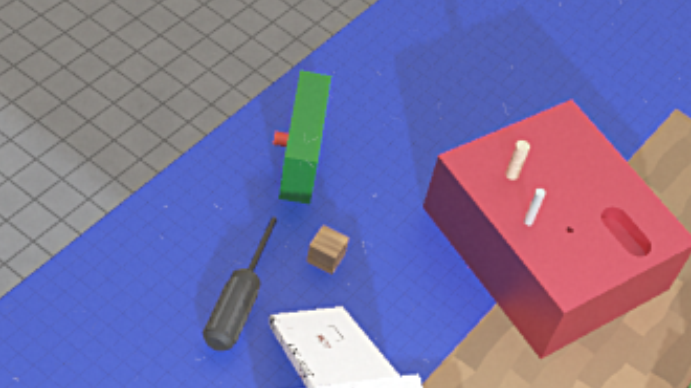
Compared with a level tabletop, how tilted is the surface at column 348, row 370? 40°
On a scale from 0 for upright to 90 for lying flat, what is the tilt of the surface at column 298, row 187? 0°
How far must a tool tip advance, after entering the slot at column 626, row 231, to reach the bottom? 1.2 centimeters
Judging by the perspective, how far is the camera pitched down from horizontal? 51°
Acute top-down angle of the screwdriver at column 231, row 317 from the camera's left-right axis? 72°
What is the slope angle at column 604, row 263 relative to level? 0°
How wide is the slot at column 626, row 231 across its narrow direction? 2.1 centimeters
